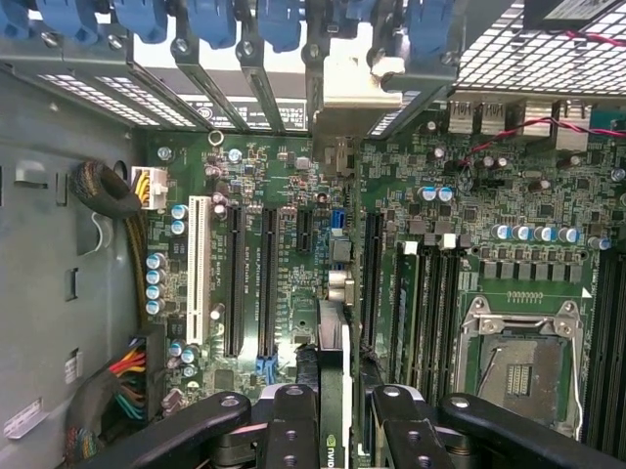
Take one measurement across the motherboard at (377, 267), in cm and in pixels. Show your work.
Real span ≈ 27.4 cm
Opposite edges: (149, 248), (597, 287)
Apparent span = sqrt((597 - 149)^2 + (287 - 248)^2) = 450 px
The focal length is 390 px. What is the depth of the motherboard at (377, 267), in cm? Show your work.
Depth = focal length * real span / apparent span = 390 * 27.4 / 450 = 23.7 cm
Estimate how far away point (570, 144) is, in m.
0.198
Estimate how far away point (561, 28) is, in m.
0.101
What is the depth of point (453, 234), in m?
0.213
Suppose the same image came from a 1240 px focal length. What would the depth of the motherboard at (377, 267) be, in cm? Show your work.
Depth = focal length * real span / apparent span = 1240 * 27.4 / 450 = 75.5 cm
